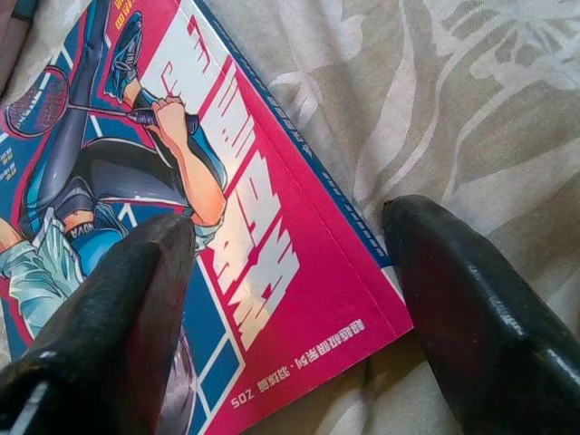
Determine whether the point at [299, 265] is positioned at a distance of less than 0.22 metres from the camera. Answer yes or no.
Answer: yes
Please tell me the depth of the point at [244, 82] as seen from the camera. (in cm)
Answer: 12.6 centimetres
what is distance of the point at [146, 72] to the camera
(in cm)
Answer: 15.3 centimetres
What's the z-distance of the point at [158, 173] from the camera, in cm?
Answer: 13.7 centimetres
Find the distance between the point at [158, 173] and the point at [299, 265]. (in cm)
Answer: 6.9 centimetres
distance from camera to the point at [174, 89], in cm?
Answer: 14.3 centimetres
